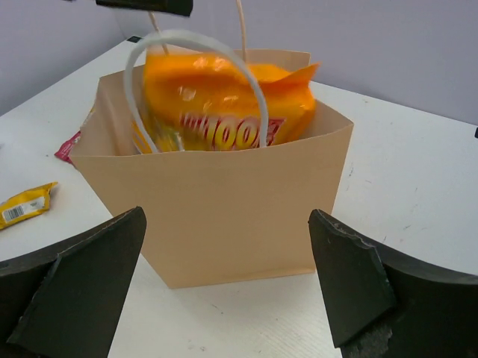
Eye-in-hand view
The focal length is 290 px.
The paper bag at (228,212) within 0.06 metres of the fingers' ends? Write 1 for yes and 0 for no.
0
